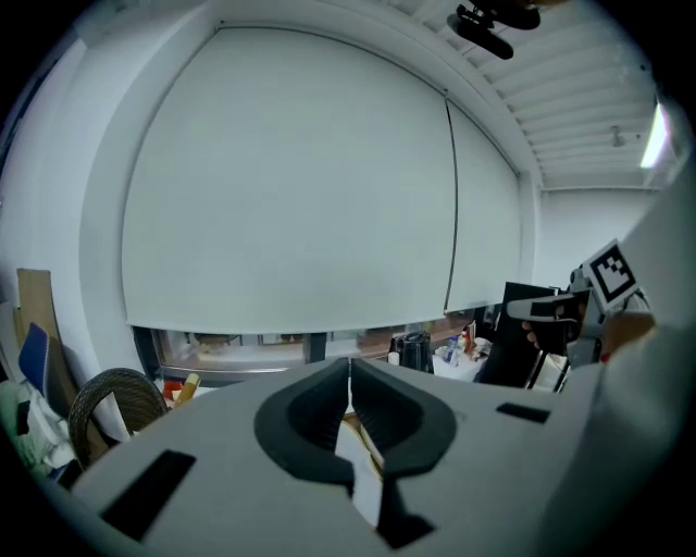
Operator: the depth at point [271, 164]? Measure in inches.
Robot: About 20.7 inches
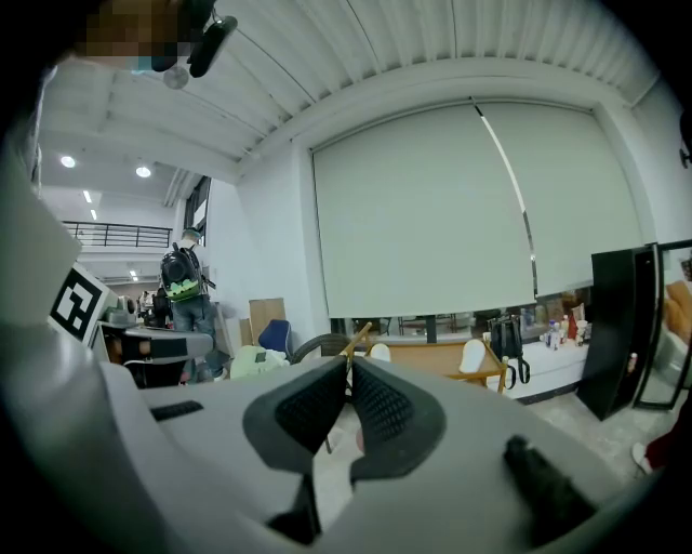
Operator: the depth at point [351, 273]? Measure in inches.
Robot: About 55.8 inches
